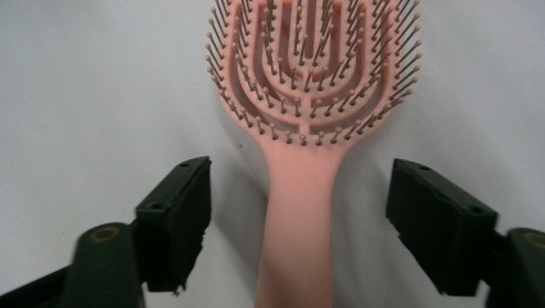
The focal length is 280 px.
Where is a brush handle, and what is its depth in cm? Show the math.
Location: (296, 277)
Endpoints: (264, 226), (331, 230)
Apparent size = sqrt((331 - 264)**2 + (230 - 226)**2) = 67 px
Physical size ~ 2.1 cm
Depth = focal length * physical size / apparent size = 280 * 2.1 / 67 = 8.8 cm
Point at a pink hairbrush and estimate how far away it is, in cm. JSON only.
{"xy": [312, 68], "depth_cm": 9.9}
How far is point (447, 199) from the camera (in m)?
0.064
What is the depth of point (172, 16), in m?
0.122
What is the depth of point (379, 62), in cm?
10.1
